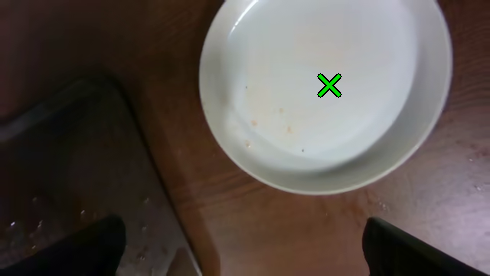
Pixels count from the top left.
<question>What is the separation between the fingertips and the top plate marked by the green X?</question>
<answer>Looks like 165 millimeters.</answer>
